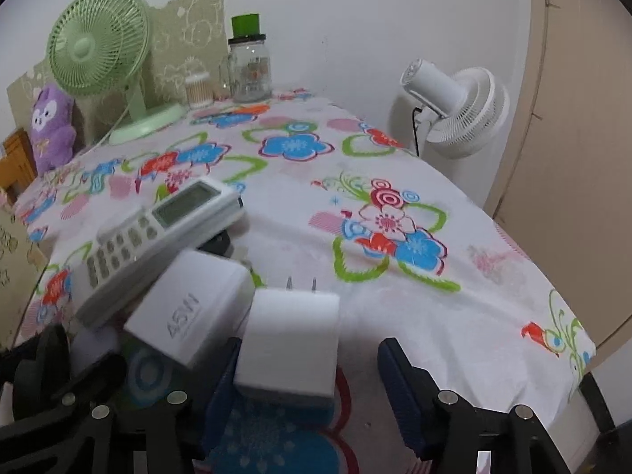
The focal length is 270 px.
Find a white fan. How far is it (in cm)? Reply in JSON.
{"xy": [465, 110], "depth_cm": 48.4}
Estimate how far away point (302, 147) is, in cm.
27.4
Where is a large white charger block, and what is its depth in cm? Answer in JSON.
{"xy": [290, 341], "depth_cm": 10.3}
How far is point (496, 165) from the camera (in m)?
0.93
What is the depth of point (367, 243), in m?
0.17
